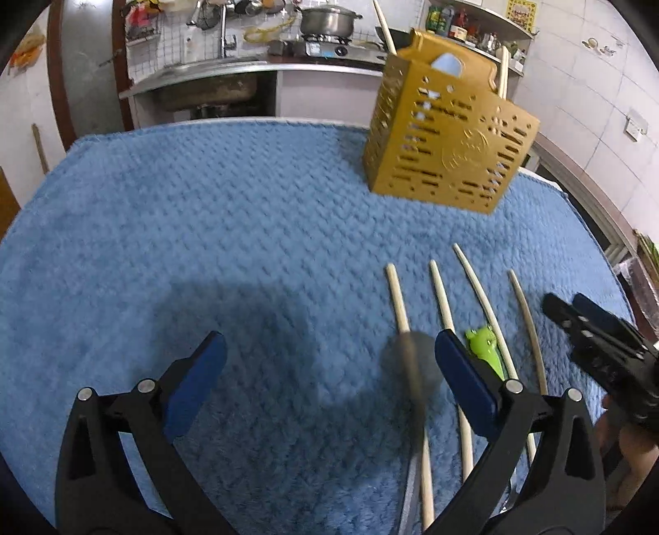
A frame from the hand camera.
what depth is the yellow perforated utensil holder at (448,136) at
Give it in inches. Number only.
7
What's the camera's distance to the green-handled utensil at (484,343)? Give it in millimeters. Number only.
136
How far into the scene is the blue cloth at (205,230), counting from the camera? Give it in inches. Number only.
7
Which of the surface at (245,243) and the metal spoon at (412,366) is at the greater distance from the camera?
surface at (245,243)
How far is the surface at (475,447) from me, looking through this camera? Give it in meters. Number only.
0.10
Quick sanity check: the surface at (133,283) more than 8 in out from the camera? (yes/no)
no
